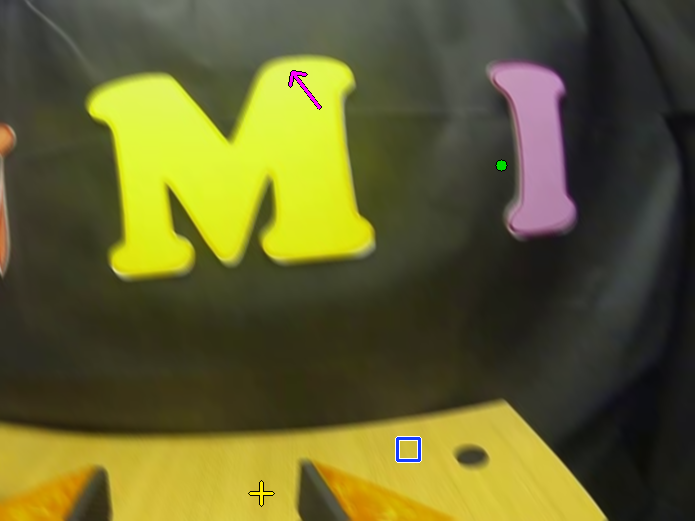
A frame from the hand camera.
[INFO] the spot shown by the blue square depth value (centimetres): 65.3
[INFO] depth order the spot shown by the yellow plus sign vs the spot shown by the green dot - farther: spot shown by the green dot
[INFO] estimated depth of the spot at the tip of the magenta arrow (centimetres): 52.3
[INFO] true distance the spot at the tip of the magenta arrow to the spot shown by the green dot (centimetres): 34.3
